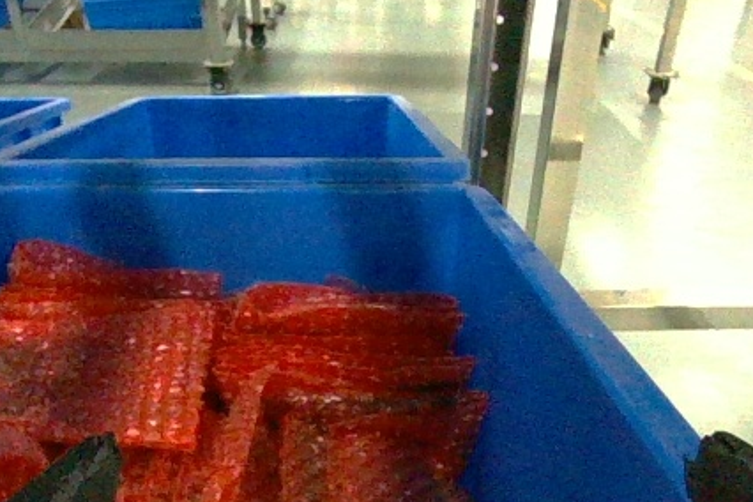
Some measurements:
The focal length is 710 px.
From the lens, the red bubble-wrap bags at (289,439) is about 0.372 meters away.
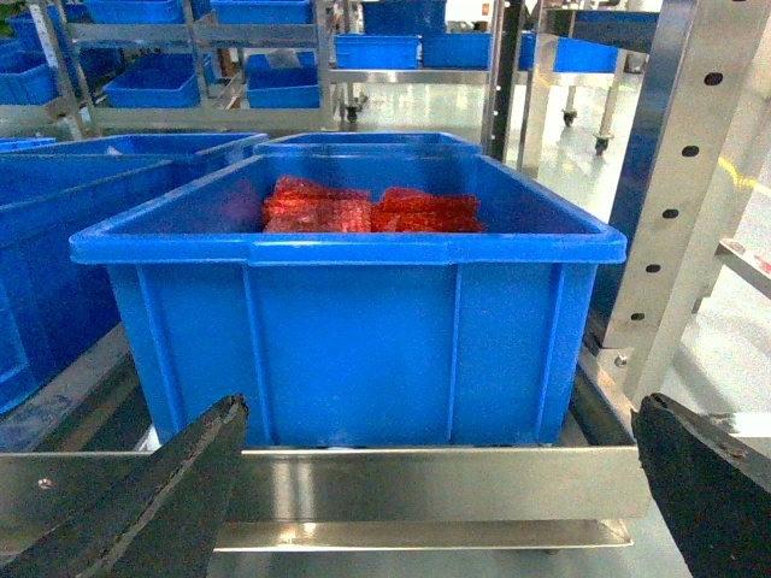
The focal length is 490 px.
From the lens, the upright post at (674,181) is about 0.368 meters away.
